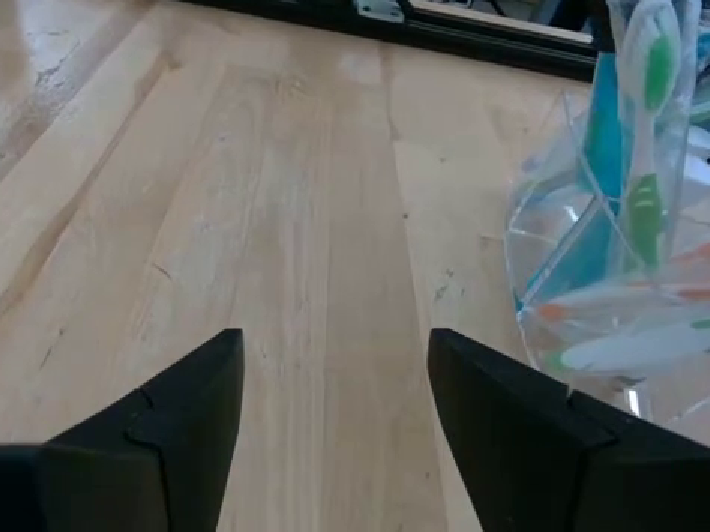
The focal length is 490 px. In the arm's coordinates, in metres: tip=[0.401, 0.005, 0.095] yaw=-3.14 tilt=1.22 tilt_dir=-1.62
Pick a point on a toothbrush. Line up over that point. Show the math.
Toothbrush: pixel (649, 59)
Going straight down, the gripper lands at: (277, 516)
Gap right in the image ≈ 0.082 m
Gap up in the image ≈ 0.069 m
Image right, in the arm's axes = (cos(yaw), sin(yaw)) = (cos(-3.14), sin(-3.14)) = (-1.000, -0.002)
Image up, in the arm's axes = (-sin(yaw), cos(yaw)) = (0.002, -1.000)
Move = gap right · image right + gap up · image up = 0.082 · (-1.000, -0.002) + 0.069 · (0.002, -1.000) = (-0.082, -0.069) m
New position = tip + move = (0.401, 0.005) + (-0.082, -0.069) = (0.319, -0.064) m
Distance to move = √((-0.082)² + (-0.069)²) = 0.107 m
Lined up before moving (within 0.02 m)? 0.107 ≥ 0.02, so no
